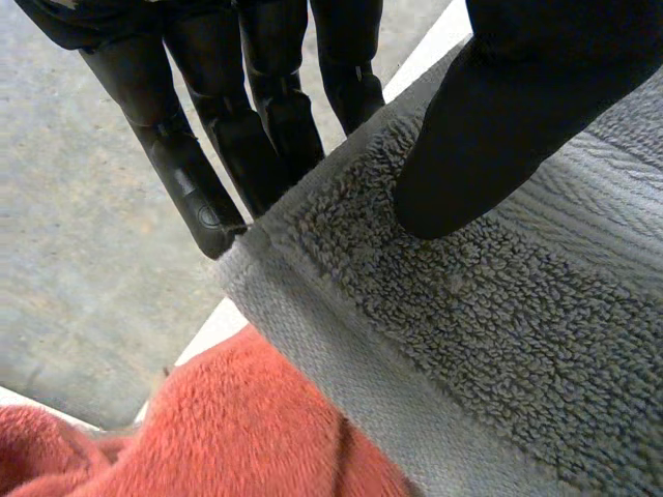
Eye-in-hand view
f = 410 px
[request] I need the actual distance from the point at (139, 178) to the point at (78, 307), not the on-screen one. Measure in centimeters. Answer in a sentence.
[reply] A straight line from the point at (139, 178) to the point at (78, 307) would be 18.1 cm long.
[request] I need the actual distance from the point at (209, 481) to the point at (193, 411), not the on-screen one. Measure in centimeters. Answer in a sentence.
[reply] A straight line from the point at (209, 481) to the point at (193, 411) would be 2.6 cm long.
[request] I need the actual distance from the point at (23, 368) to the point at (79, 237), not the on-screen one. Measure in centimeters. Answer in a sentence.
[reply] A straight line from the point at (23, 368) to the point at (79, 237) would be 17.9 cm long.
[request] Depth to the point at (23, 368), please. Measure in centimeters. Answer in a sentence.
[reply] From the viewpoint of this photo, the point at (23, 368) is 50.3 cm away.
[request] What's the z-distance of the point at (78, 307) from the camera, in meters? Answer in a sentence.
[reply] Looking through the camera, the point at (78, 307) is about 0.511 m away.
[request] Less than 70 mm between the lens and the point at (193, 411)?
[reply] Nope.
